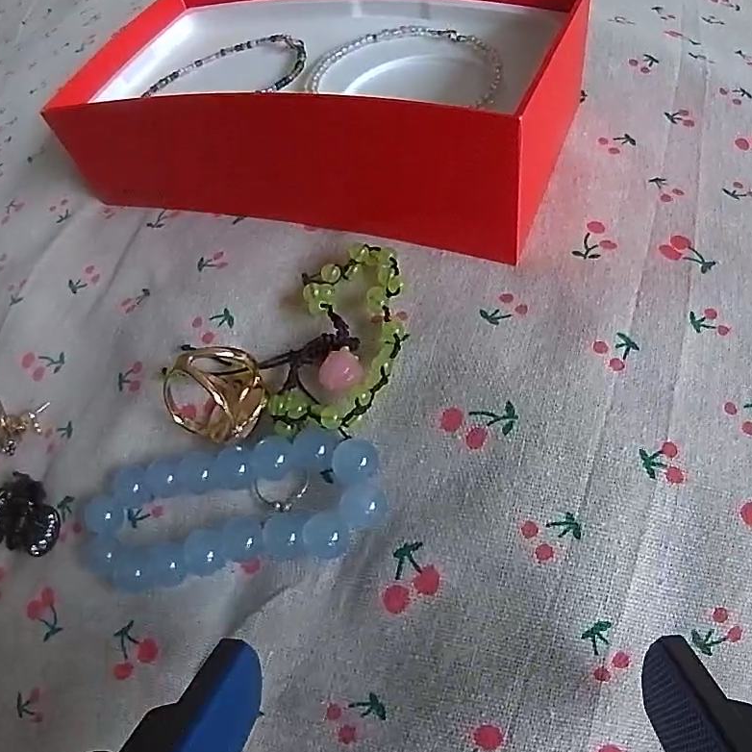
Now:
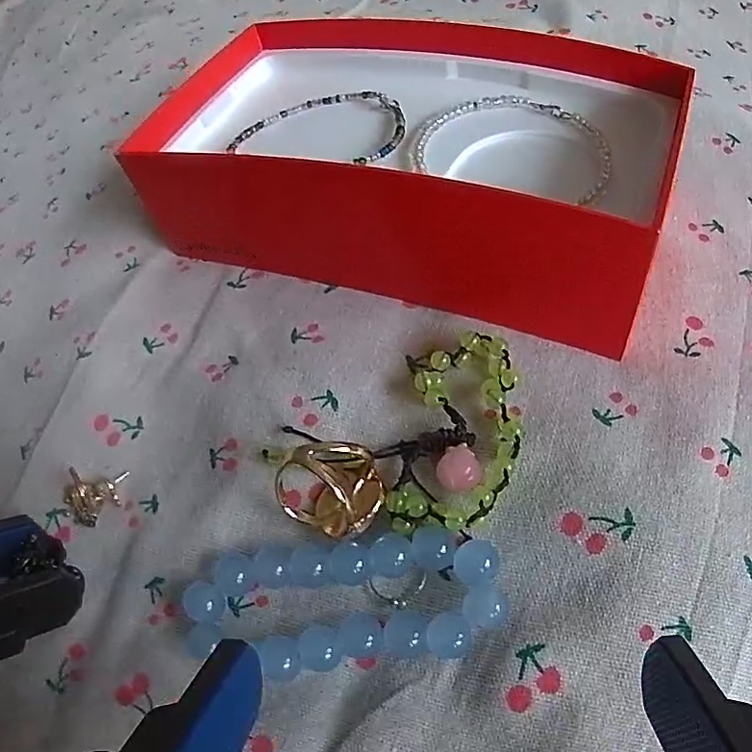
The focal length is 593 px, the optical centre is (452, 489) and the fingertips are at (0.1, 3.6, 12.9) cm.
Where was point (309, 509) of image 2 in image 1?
[202, 420]
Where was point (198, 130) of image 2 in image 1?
[120, 84]
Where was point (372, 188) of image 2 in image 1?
[266, 113]
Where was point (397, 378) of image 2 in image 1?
[290, 293]
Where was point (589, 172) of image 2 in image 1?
[478, 86]
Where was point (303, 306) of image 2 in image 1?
[212, 237]
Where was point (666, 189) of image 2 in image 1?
[547, 89]
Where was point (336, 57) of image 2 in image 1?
[253, 8]
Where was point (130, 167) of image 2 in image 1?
[55, 122]
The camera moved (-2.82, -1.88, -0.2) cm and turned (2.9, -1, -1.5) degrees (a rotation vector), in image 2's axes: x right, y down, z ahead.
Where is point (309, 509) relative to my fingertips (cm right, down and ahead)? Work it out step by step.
Same point in image 1: (202, 420)
Lens distortion: too large to triangulate
Depth: about 16.0 cm
Right of the camera = (x - centre x) * depth / focal length = (309 - 452) * 16.0 / 593 = -3.9 cm
Down from the camera = (y - centre y) * depth / focal length = (509 - 489) * 16.0 / 593 = 0.5 cm
From the fingertips = (right, down, depth) - fingertips = (-3.9, 0.5, 16.0) - (0.1, 3.6, 12.9) = (-4.0, -3.1, 3.1) cm
If I closed now, would that point be between the fingertips? no
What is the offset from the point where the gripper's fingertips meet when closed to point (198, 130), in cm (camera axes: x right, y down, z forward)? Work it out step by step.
Same point in image 1: (120, 84)
Lens distortion: too large to triangulate
Depth: about 17.8 cm
Right of the camera: about -9.6 cm
Down from the camera: about -13.5 cm
From the fingertips = (right, down, depth) - fingertips = (-9.6, -13.5, 17.8) - (0.1, 3.6, 12.9) = (-9.7, -17.1, 4.9) cm
If I closed now, would that point be between the fingertips? no
